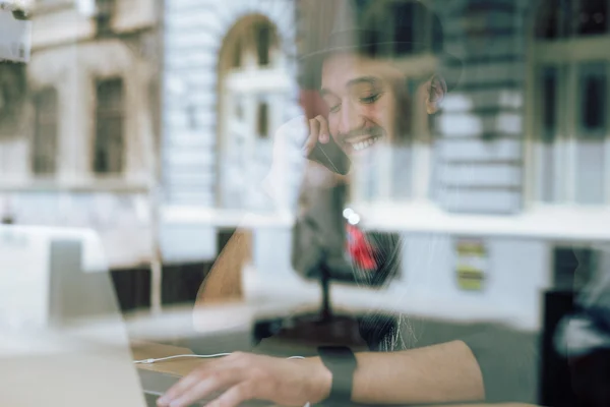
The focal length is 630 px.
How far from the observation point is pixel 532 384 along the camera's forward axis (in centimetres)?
59

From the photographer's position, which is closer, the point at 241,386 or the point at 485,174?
the point at 241,386

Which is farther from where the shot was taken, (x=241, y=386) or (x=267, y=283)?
(x=267, y=283)

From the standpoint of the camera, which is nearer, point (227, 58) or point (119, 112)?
point (227, 58)

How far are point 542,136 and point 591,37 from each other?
66 centimetres

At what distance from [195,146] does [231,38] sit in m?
0.96

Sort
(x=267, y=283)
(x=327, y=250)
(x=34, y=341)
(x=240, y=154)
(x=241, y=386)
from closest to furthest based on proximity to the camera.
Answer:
(x=241, y=386)
(x=327, y=250)
(x=34, y=341)
(x=267, y=283)
(x=240, y=154)

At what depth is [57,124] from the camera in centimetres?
730

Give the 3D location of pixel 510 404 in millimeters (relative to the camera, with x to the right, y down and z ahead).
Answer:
(183, 178, 562)

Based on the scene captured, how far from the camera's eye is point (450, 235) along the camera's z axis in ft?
11.3

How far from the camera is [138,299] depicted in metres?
4.04

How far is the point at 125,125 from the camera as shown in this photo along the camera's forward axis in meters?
6.68

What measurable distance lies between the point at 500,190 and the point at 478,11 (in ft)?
3.67

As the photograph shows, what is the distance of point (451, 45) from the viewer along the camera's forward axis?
3990mm

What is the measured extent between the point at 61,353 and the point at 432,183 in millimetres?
2944

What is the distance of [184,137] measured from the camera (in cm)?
555

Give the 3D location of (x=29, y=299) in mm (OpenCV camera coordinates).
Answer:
(-1081, 378, 2492)

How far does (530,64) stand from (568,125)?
455 mm

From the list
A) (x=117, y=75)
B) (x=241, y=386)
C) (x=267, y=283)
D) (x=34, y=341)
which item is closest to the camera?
(x=241, y=386)

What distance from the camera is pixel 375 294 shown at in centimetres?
59

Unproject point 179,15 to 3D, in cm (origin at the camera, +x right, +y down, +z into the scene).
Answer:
(-114, -170, 573)

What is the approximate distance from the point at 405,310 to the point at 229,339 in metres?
0.36

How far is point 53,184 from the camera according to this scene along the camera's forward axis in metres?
6.95
